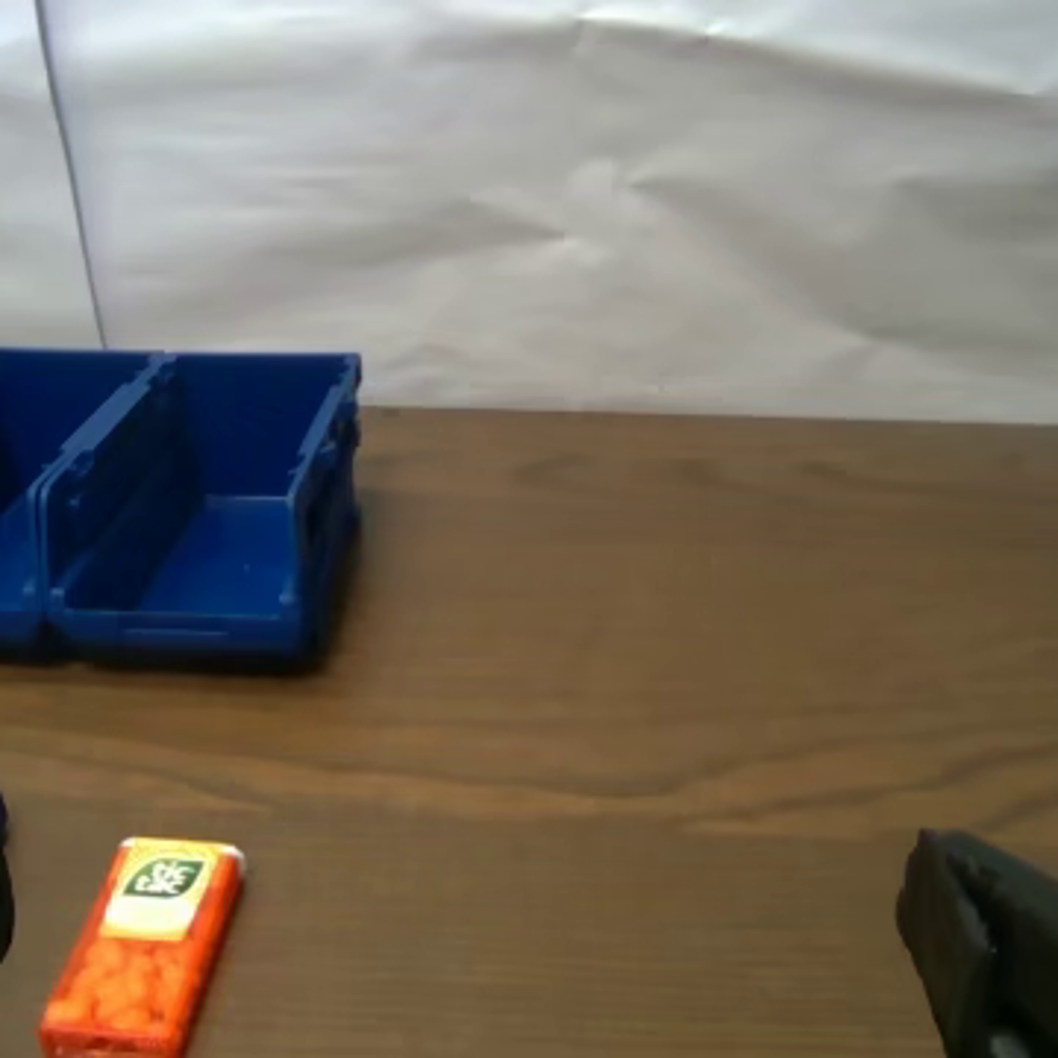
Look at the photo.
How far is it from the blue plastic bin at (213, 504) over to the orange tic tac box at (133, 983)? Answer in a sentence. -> The blue plastic bin at (213, 504) and the orange tic tac box at (133, 983) sit about 285 millimetres from each other.
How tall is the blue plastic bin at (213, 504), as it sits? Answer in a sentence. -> The blue plastic bin at (213, 504) rises 83 millimetres from the work surface.
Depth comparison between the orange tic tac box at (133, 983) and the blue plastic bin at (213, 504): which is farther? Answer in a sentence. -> Depth comparison of the orange tic tac box at (133, 983) and the blue plastic bin at (213, 504): the farther is the blue plastic bin.
